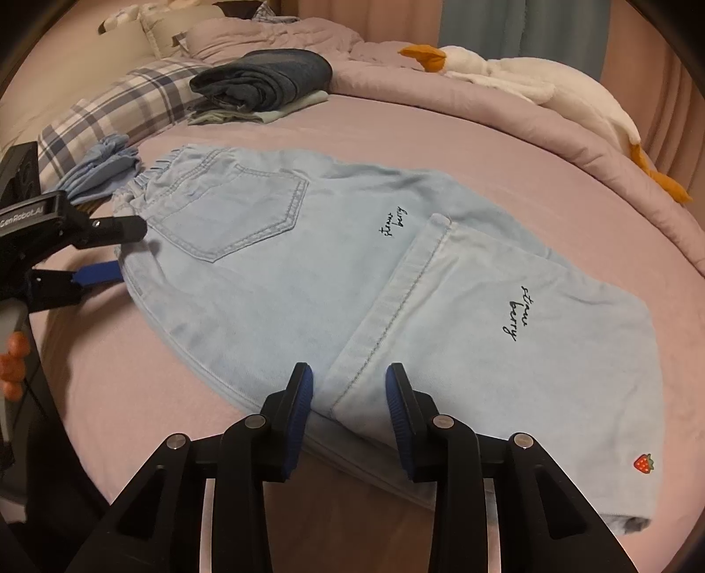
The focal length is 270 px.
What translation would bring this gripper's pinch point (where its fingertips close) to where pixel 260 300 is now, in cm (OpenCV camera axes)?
(-5.0, -3.7, 1.0)

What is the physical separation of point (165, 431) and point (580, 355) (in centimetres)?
23.0

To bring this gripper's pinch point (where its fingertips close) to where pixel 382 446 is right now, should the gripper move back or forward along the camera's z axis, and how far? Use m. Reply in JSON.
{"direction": "back", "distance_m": 0.030}

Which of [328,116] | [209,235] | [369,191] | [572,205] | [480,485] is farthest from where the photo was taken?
[328,116]

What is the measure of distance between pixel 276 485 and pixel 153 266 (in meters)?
0.149

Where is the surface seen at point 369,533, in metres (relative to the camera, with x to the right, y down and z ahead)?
(0.007, 0.091, 0.077)

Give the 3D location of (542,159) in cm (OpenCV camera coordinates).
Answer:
(31.6, -23.5, 32.1)

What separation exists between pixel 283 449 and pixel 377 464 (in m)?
0.047

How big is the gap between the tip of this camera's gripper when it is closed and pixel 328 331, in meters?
0.025

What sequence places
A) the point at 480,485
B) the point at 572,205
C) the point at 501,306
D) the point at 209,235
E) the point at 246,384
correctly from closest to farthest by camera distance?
1. the point at 480,485
2. the point at 246,384
3. the point at 501,306
4. the point at 209,235
5. the point at 572,205

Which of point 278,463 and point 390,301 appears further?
point 390,301

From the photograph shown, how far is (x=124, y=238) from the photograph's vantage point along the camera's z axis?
0.399 feet

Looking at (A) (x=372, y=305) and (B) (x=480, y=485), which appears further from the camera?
(A) (x=372, y=305)

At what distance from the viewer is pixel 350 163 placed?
20.6 cm

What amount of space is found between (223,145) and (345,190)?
23.5cm

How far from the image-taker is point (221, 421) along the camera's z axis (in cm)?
10.4

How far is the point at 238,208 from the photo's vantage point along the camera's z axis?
7.14 inches

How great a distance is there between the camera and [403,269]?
154 mm

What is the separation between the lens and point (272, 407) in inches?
3.34

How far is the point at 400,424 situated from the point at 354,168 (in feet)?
0.630

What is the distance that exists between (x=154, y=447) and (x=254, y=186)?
196 mm

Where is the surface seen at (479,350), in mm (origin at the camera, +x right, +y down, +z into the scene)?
(63, 24, 123)

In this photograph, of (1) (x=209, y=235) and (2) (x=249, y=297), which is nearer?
(2) (x=249, y=297)

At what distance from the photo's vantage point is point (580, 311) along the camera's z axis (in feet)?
0.441

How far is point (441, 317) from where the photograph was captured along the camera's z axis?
13.4 centimetres

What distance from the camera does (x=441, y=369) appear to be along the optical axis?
118 millimetres

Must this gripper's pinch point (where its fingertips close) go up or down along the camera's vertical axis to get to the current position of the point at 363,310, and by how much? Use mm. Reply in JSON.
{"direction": "up", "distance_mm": 32}
